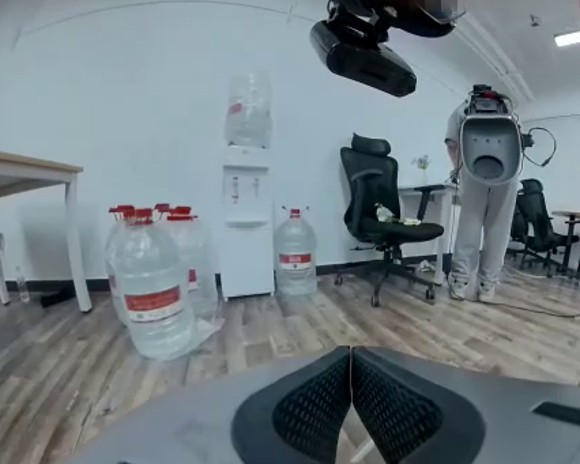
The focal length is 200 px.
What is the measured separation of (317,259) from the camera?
1.517m

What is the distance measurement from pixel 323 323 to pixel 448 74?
2.999 m

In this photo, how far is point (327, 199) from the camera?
1.477 meters

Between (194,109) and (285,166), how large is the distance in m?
0.690

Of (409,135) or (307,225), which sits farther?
(409,135)

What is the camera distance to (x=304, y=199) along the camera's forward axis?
143.8 cm

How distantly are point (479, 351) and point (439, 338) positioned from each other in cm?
17.4

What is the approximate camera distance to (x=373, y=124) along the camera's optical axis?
150.4 cm

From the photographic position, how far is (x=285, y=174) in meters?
1.391

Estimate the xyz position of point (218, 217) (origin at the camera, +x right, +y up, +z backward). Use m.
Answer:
(-0.387, 0.082, -1.134)

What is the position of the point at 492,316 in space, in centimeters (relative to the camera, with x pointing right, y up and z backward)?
(99.9, -43.1, -66.5)

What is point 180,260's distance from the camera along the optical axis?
75.9 centimetres

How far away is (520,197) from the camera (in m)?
1.305

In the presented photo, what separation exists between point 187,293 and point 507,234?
5.376 ft

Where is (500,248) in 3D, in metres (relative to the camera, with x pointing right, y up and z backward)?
(1.187, -0.077, -0.785)

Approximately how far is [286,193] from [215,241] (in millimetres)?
555

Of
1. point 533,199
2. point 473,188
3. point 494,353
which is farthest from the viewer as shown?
point 533,199

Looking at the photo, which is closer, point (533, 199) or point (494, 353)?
point (494, 353)

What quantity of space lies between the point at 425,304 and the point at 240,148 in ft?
4.334

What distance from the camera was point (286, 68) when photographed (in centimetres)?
130.9

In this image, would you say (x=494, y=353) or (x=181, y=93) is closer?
(x=494, y=353)

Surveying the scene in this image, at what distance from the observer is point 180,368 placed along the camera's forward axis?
59.5 cm

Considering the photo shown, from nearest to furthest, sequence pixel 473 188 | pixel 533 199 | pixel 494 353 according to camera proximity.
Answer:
pixel 494 353 → pixel 473 188 → pixel 533 199
